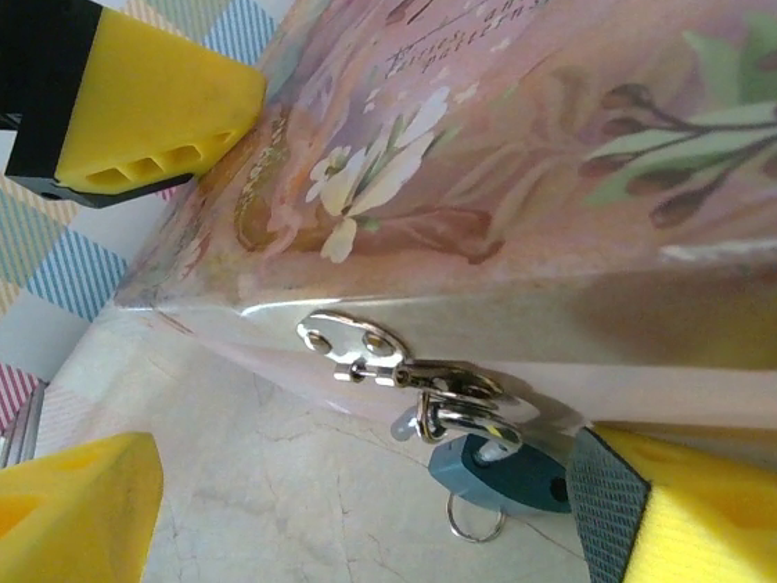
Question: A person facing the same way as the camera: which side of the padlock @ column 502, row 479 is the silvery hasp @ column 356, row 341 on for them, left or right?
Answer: left

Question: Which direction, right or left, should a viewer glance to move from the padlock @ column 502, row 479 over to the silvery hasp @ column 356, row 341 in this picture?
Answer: left

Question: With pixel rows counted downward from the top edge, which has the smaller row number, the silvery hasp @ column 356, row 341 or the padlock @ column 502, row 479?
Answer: the silvery hasp

